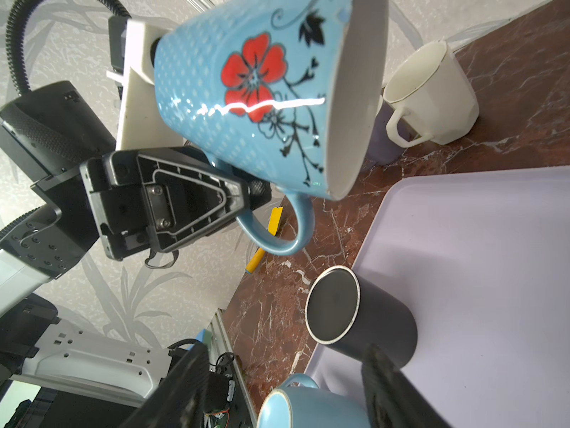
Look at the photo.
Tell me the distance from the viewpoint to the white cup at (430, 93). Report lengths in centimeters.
Roughly 29.6 cm
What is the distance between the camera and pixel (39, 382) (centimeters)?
Roughly 35.3 cm
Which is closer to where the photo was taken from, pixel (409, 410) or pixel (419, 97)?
Pixel (409, 410)
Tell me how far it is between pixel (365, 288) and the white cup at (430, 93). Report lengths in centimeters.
Roughly 23.5 cm
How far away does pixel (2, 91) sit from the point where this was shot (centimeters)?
Roughly 55.2 cm
